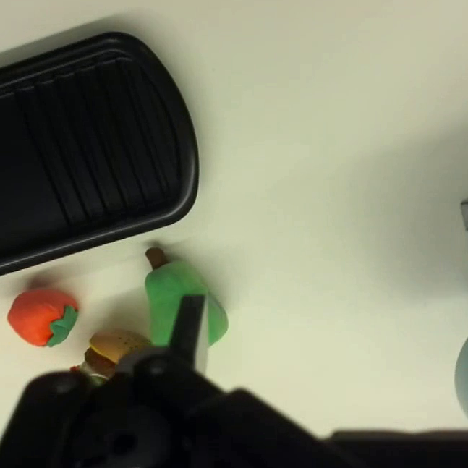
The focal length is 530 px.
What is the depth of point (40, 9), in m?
0.41
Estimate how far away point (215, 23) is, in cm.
41.3
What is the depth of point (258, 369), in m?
0.51
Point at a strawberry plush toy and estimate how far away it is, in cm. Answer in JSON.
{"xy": [40, 316], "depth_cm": 43.9}
